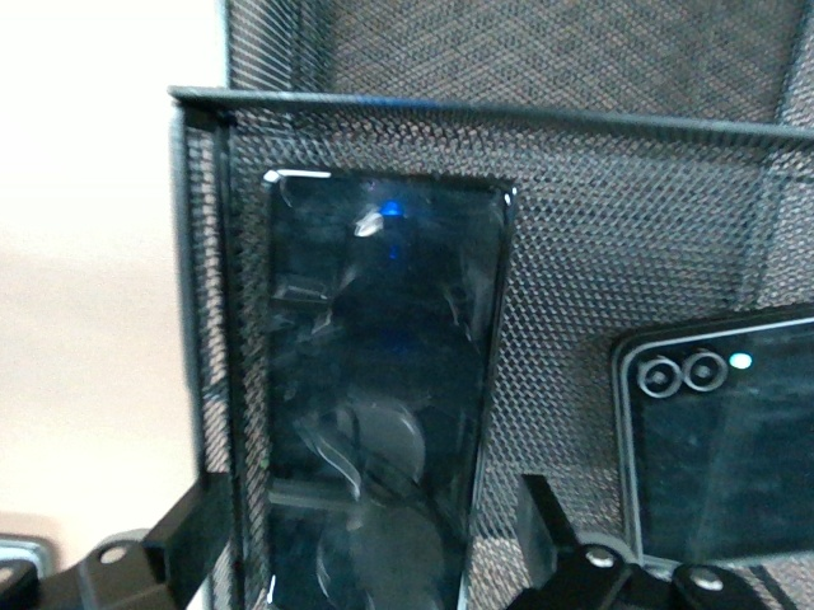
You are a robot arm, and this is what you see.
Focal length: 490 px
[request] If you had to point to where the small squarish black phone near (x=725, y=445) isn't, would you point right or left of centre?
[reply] left
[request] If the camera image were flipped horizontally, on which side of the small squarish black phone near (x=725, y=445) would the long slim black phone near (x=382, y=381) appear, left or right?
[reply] right
